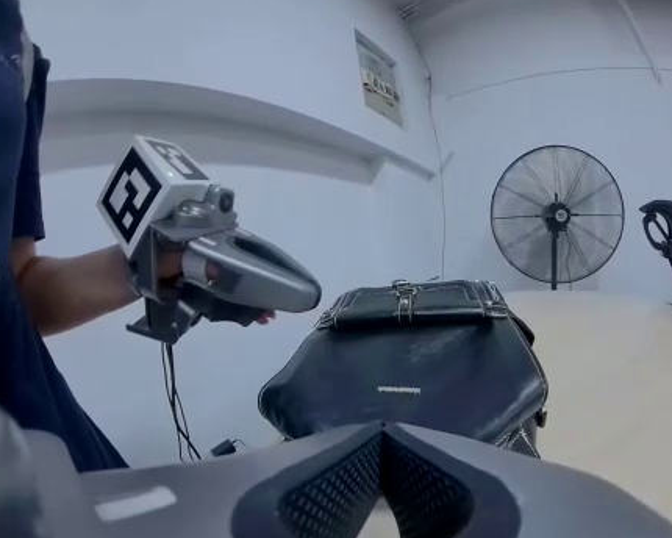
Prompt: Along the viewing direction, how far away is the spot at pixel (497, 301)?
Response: about 248 mm

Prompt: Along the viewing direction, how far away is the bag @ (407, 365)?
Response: about 188 mm

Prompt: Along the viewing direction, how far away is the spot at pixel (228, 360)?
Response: about 705 mm

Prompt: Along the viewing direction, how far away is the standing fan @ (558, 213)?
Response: about 943 mm

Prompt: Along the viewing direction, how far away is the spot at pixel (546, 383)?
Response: about 118 mm

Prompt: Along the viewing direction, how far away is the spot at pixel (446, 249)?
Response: about 1551 mm

